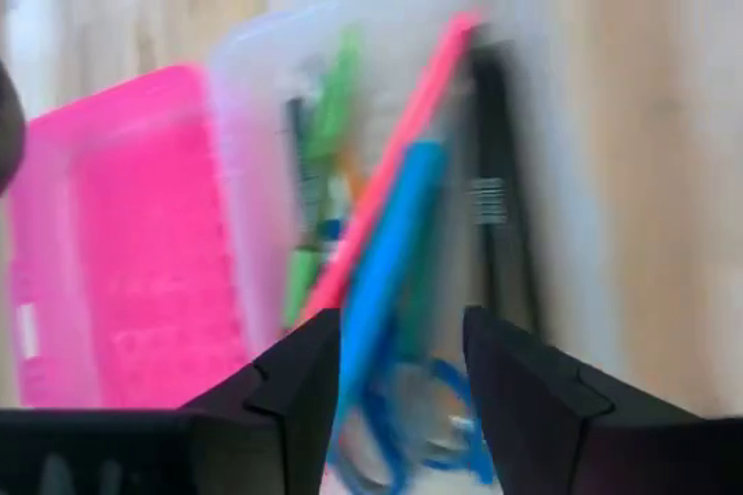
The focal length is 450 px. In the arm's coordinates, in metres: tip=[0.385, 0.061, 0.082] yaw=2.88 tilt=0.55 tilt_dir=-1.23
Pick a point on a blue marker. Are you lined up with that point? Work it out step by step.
Blue marker: at (388, 275)
Going straight down, the gripper lands at: (454, 315)
Offset right in the picture ≈ -0.023 m
Offset up in the picture ≈ 0.017 m
Picture right, in the arm's axes = (cos(yaw), sin(yaw)) = (cos(2.88), sin(2.88)) = (-0.966, 0.259)
Picture up, in the arm's axes = (-sin(yaw), cos(yaw)) = (-0.259, -0.966)
Move = offset right * picture right + offset up * picture up = -0.023 * (-0.966, 0.259) + 0.017 * (-0.259, -0.966) = (0.018, -0.022) m
New position = tip + move = (0.385, 0.061) + (0.018, -0.022) = (0.403, 0.039) m
Distance to move = sqrt(0.018^2 + (-0.022)^2) = 0.028 m
Lined up (within 0.02 m)? 0.028 >= 0.02, so no
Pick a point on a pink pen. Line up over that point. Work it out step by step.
Pink pen: at (394, 151)
Going straight down, the gripper lands at: (454, 315)
Offset right in the picture ≈ -0.020 m
Offset up in the picture ≈ 0.067 m
Picture right, in the arm's axes = (cos(yaw), sin(yaw)) = (cos(2.88), sin(2.88)) = (-0.966, 0.259)
Picture up, in the arm's axes = (-sin(yaw), cos(yaw)) = (-0.259, -0.966)
Move = offset right * picture right + offset up * picture up = -0.020 * (-0.966, 0.259) + 0.067 * (-0.259, -0.966) = (0.002, -0.070) m
New position = tip + move = (0.385, 0.061) + (0.002, -0.070) = (0.387, -0.009) m
Distance to move = sqrt(0.002^2 + (-0.070)^2) = 0.070 m
Already lined up (within 0.02 m)? 0.070 >= 0.02, so no
